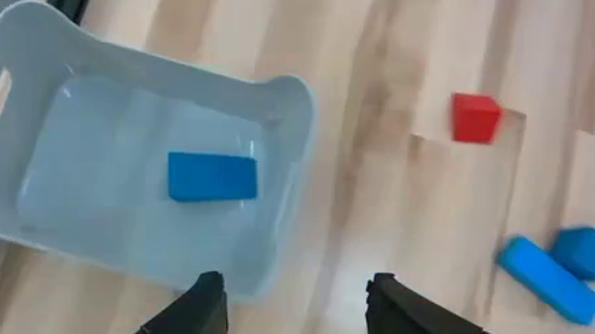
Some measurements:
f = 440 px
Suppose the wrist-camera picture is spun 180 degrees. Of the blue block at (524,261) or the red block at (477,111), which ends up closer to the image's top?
the blue block
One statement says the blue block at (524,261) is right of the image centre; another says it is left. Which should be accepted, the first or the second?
the first
